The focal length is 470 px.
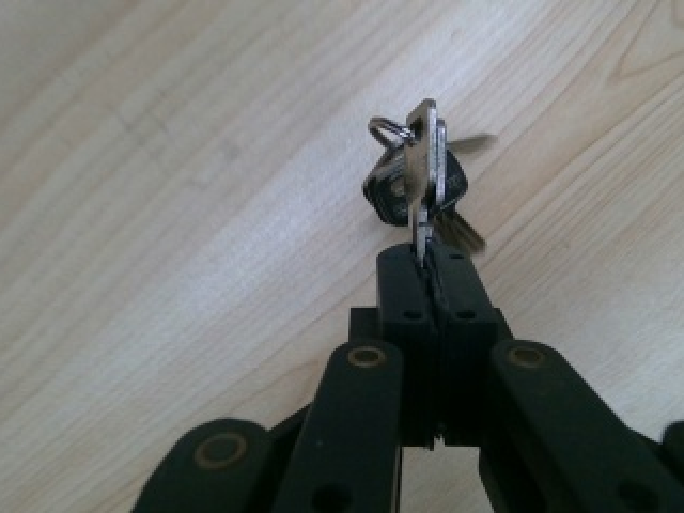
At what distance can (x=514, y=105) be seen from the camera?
0.155 meters

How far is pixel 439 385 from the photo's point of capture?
0.269 ft

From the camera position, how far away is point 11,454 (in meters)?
0.160

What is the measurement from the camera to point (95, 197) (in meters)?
0.161

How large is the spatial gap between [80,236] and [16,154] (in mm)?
35

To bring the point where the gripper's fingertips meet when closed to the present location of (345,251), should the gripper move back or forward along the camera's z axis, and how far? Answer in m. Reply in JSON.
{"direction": "forward", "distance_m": 0.043}

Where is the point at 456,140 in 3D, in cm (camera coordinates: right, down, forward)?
(3.9, -4.0, 15.5)

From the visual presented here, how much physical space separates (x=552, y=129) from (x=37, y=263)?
0.180 m

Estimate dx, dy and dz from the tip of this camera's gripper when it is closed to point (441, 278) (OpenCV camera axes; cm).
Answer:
(0.3, -0.3, -2.0)

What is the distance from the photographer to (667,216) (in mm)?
151

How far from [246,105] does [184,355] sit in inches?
3.40

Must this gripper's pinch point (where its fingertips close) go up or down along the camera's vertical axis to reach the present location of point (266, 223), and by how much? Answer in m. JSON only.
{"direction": "up", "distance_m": 0.019}

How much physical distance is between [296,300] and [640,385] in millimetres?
120

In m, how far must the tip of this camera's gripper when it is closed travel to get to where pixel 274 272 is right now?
0.059

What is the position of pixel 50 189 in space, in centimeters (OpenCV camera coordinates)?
(-9.8, -2.3, 16.1)

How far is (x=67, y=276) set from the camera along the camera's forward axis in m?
0.160

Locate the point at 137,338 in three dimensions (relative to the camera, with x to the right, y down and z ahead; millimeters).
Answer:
(-68, 27, 159)

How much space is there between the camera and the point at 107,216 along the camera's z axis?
0.526ft

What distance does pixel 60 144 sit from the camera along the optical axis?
16.2 cm

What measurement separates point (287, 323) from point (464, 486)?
0.080m

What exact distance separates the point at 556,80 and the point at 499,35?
2.5 centimetres

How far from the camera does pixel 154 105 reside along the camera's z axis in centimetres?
16.1
